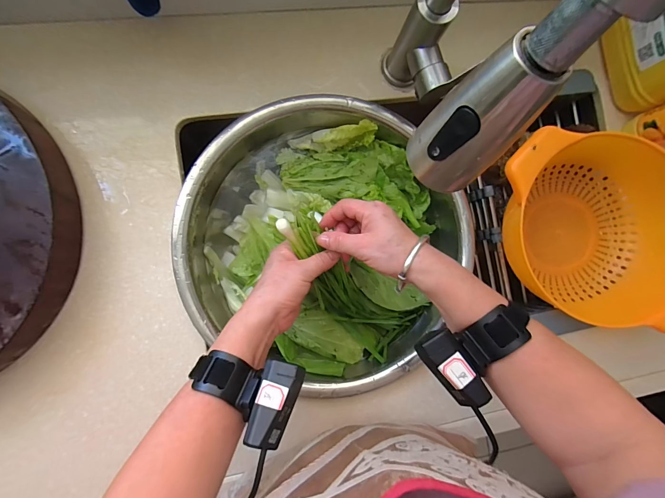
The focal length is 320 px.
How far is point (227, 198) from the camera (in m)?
0.396
